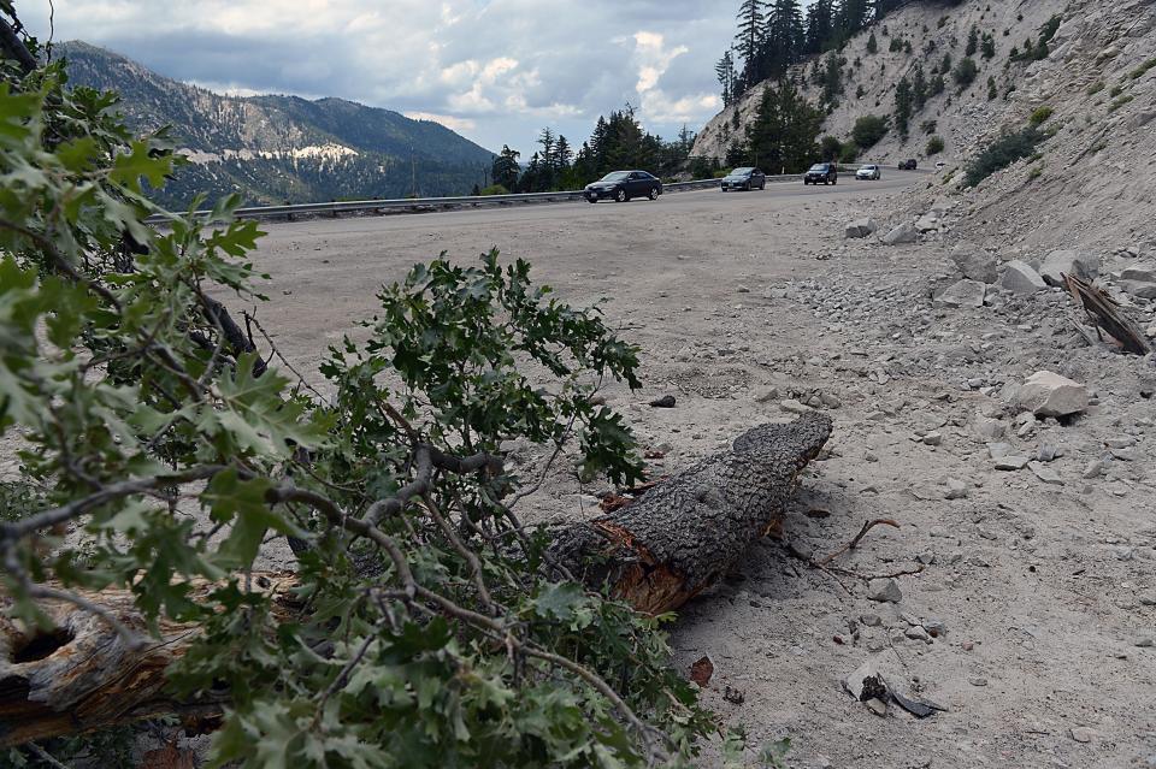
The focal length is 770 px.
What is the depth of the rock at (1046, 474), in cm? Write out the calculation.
Opposite edges: (1028, 465), (1064, 482)
Physical span ~ 27.0 cm
Span in pixels = sqrt((1064 - 1028)**2 + (482 - 465)**2) = 40 px
Distance = focal length * physical span / span in pixels = 770 * 27.0 / 40 = 519.8 cm
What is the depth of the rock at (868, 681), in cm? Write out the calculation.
Opposite edges: (843, 682), (886, 683)
Physical span ~ 19.0 cm
Span in pixels = sqrt((886 - 843)**2 + (683 - 682)**2) = 43 px
Distance = focal length * physical span / span in pixels = 770 * 19.0 / 43 = 340.2 cm
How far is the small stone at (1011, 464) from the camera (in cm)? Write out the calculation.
Opposite edges: (994, 463), (1028, 463)
Physical span ~ 23.5 cm
Span in pixels = 1028 - 994 = 34 px
Distance = focal length * physical span / span in pixels = 770 * 23.5 / 34 = 532.2 cm
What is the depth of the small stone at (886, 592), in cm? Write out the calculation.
Opposite edges: (866, 593), (902, 593)
Physical span ~ 18.6 cm
Span in pixels = 902 - 866 = 36 px
Distance = focal length * physical span / span in pixels = 770 * 18.6 / 36 = 397.8 cm
